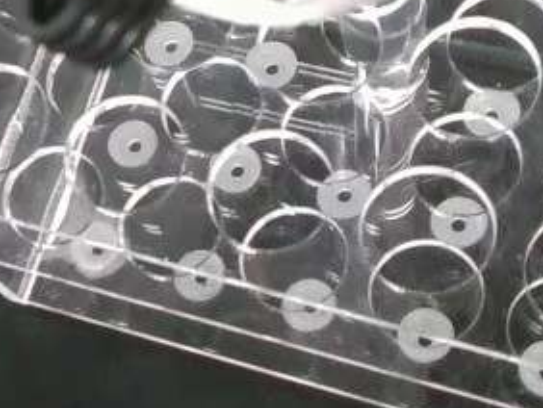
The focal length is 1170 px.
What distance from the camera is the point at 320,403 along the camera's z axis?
0.235 meters

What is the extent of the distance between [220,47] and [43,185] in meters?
0.052

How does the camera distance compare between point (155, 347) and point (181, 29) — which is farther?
point (181, 29)

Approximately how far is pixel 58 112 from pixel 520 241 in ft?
0.316

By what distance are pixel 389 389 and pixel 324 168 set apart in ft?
0.160

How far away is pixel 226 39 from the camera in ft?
0.859

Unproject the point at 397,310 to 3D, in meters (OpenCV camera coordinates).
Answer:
(0.025, 0.022, 0.238)

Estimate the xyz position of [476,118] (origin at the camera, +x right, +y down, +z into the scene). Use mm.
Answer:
(42, -17, 248)

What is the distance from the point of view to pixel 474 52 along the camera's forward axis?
0.249 metres

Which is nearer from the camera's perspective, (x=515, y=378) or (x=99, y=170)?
(x=515, y=378)

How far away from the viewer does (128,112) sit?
25.9 cm

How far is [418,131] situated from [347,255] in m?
0.030

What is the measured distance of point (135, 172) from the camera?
0.835 feet

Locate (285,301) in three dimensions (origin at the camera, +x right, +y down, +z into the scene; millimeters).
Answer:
(3, 20, 241)

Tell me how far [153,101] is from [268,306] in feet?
0.177

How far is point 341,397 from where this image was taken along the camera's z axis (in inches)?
9.23

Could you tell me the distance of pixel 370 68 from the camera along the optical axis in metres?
0.251

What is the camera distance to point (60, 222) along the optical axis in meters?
0.252

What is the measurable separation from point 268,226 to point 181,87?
0.038 meters

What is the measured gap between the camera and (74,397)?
24.1cm
